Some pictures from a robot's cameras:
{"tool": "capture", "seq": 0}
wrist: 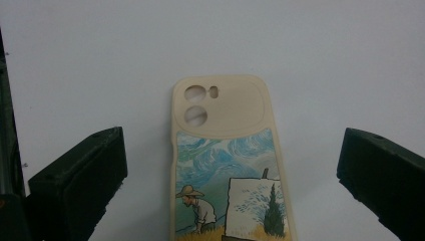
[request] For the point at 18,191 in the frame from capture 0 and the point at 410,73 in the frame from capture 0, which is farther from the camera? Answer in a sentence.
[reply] Of the point at 18,191 in the frame from capture 0 and the point at 410,73 in the frame from capture 0, the more remote from the camera is the point at 410,73 in the frame from capture 0.
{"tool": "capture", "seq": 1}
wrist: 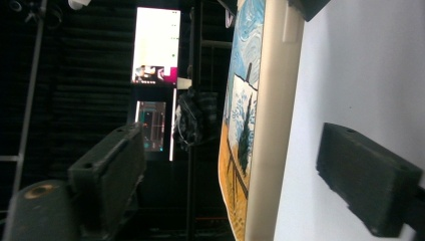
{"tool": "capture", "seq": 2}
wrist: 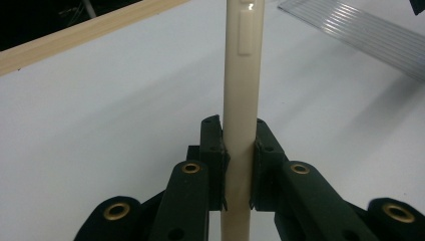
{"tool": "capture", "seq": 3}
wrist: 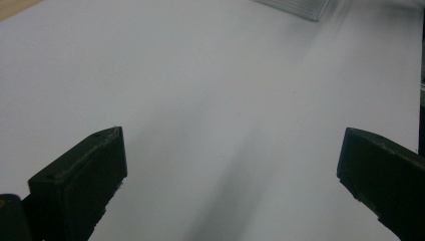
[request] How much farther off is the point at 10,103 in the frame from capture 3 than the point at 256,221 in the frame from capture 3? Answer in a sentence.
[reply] Compared with the point at 256,221 in the frame from capture 3, the point at 10,103 in the frame from capture 3 is farther from the lens by 44mm.
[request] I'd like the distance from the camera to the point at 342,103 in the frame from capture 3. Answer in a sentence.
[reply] Along the camera's viewing axis, the point at 342,103 in the frame from capture 3 is 250mm out.
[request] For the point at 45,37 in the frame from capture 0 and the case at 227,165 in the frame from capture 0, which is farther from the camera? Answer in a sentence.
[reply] Comparing the case at 227,165 in the frame from capture 0 and the point at 45,37 in the frame from capture 0, the more distant object is the point at 45,37 in the frame from capture 0.
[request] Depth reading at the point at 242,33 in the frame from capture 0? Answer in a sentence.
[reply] The depth of the point at 242,33 in the frame from capture 0 is 237mm.
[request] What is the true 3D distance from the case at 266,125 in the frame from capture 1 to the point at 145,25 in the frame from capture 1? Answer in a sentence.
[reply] Going straight from the case at 266,125 in the frame from capture 1 to the point at 145,25 in the frame from capture 1 covers 2190mm.
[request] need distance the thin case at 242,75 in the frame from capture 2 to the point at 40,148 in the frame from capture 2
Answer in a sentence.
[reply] From the thin case at 242,75 in the frame from capture 2 to the point at 40,148 in the frame from capture 2 it is 227mm.
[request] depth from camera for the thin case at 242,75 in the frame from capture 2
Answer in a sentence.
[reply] The depth of the thin case at 242,75 in the frame from capture 2 is 78mm.
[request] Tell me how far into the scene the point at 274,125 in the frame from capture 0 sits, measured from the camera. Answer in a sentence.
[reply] The distance from the camera to the point at 274,125 in the frame from capture 0 comes out to 180mm.
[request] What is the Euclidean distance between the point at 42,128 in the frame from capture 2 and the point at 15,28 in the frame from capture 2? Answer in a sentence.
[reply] The estimated distance from the point at 15,28 in the frame from capture 2 to the point at 42,128 in the frame from capture 2 is 1258mm.
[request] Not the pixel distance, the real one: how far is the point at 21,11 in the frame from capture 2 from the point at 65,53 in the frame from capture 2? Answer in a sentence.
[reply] In the real scene, the point at 21,11 in the frame from capture 2 and the point at 65,53 in the frame from capture 2 are separated by 1171mm, point to point.
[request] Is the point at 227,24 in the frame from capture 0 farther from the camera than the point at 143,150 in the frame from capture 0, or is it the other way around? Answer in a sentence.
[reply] Seen from the camera, of the point at 227,24 in the frame from capture 0 and the point at 143,150 in the frame from capture 0 the further one is the point at 227,24 in the frame from capture 0.
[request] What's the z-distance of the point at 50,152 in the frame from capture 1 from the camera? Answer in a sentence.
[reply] The distance from the camera to the point at 50,152 in the frame from capture 1 comes out to 2108mm.
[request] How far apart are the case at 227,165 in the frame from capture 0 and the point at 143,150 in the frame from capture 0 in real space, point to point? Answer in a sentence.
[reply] The Euclidean distance from the case at 227,165 in the frame from capture 0 to the point at 143,150 in the frame from capture 0 measures 71mm.
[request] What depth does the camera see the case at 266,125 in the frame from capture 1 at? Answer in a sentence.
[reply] The range from the camera to the case at 266,125 in the frame from capture 1 is 77mm.
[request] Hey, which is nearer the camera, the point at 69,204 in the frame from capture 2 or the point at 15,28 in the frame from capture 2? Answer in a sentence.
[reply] Of the two, the point at 69,204 in the frame from capture 2 and the point at 15,28 in the frame from capture 2, the one nearest the camera is the point at 69,204 in the frame from capture 2.
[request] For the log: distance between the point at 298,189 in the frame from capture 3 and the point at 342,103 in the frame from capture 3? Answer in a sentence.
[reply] The segment joining the point at 298,189 in the frame from capture 3 and the point at 342,103 in the frame from capture 3 has a length of 124mm.
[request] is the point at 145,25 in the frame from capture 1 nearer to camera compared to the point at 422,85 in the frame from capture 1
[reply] Nope.
